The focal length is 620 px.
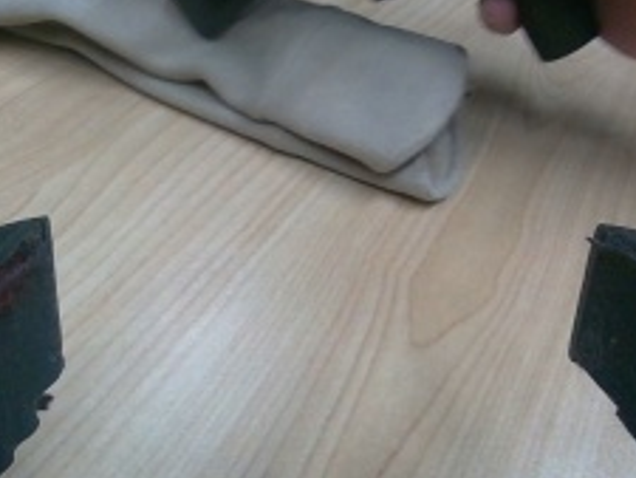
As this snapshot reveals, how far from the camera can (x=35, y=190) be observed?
19.7 centimetres

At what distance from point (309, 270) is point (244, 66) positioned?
91mm

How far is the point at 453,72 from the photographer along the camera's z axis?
0.220 meters

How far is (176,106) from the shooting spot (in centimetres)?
24.2

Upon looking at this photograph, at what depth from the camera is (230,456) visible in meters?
0.137

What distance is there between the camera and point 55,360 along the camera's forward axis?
8.9 cm

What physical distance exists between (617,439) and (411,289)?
62mm

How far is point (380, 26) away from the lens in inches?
9.02

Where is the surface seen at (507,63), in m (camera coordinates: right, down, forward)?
(0.089, -0.083, 0.298)

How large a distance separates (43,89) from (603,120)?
23.4 centimetres

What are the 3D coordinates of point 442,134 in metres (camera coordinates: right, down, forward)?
(0.043, -0.037, 0.222)

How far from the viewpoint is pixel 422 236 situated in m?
0.201

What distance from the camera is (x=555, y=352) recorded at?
0.171m

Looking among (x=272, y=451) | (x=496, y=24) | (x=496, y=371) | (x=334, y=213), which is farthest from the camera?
(x=496, y=24)

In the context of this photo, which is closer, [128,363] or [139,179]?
[128,363]

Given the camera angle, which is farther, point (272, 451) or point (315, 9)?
point (315, 9)

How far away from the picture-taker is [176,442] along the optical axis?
0.454ft

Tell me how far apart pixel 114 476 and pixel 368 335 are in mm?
74

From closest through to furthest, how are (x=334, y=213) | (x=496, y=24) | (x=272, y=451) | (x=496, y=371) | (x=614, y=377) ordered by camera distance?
(x=614, y=377)
(x=272, y=451)
(x=496, y=371)
(x=334, y=213)
(x=496, y=24)

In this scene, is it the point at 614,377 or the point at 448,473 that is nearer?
the point at 614,377

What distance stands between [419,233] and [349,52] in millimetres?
73

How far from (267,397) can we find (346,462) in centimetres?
2.4

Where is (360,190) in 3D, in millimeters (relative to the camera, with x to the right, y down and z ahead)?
(14, -17, 215)
